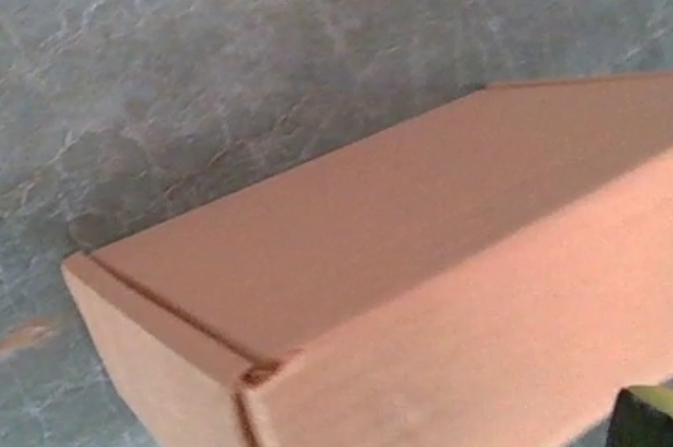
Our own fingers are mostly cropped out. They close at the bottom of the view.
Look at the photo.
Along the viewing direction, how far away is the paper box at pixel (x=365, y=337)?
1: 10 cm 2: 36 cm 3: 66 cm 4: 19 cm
1
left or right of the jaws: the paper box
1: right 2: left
1
